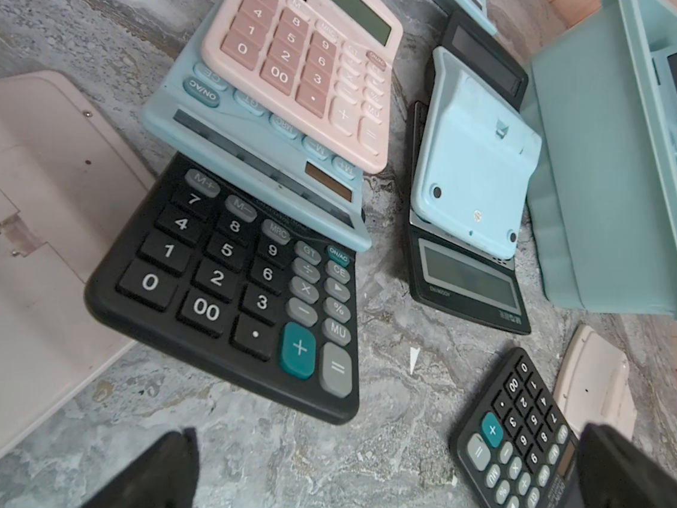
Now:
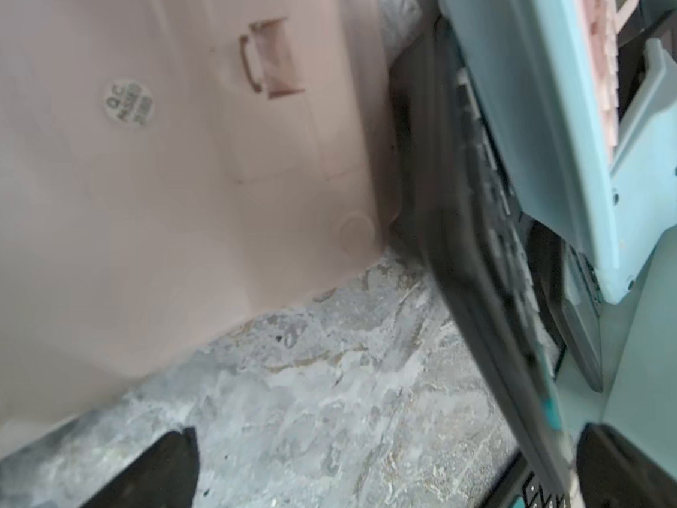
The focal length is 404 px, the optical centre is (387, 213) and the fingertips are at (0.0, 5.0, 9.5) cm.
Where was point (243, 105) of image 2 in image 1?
[12, 265]
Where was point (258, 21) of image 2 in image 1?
[1, 221]
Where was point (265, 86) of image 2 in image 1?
[20, 251]
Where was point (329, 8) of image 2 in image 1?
[47, 193]
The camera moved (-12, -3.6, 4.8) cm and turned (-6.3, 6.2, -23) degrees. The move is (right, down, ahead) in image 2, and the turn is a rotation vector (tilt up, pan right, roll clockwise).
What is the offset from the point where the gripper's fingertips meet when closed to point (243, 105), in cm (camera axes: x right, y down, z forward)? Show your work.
Match in image 1: (12, 265)
Lens distortion: small
Corrected for the turn = (12, 265) rotated by (6.3, -6.2, 23) degrees = (-64, 45)
Parallax in x = -64 - 243 = -307 px
Pixels from centre = -64 - 387 = -451 px
Depth = (focal length · move right - pixels from centre · move ahead) / parallax = (404 · (-12) - (-451) · 4.8) / (-307) = (-4848 - (-2164.8)) / (-307) = -2683.2 / (-307) = 8.7 cm
Right of the camera = (x - centre x) · depth / focal length = (243 - 387) · 8.7 / 404 = -3.1 cm
Down from the camera = (y - centre y) · depth / focal length = (105 - 213) · 8.7 / 404 = -2.3 cm
Offset = (right, down, depth) - fingertips = (-3.1, -2.3, 8.7) - (0.0, 5.0, 9.5) = (-3.1, -7.3, -0.8) cm
Would closing now pinch that exact spot? no
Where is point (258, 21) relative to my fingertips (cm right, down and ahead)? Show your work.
Match in image 1: (1, 221)
Lens distortion: small
Corrected for the turn = (1, 221) rotated by (6.3, -6.2, 23) degrees = (-62, -8)
Parallax in x = -62 - 258 = -320 px
Pixels from centre = -62 - 387 = -449 px
Depth = (focal length · move right - pixels from centre · move ahead) / parallax = (404 · (-12) - (-449) · 4.8) / (-320) = (-4848 - (-2155.2)) / (-320) = -2692.8 / (-320) = 8.4 cm
Right of the camera ≈ -2.7 cm
Down from the camera ≈ -3.7 cm
Offset = (right, down, depth) - fingertips = (-2.7, -3.7, 8.4) - (0.0, 5.0, 9.5) = (-2.7, -8.7, -1.1) cm
Would closing now pinch that exact spot? no
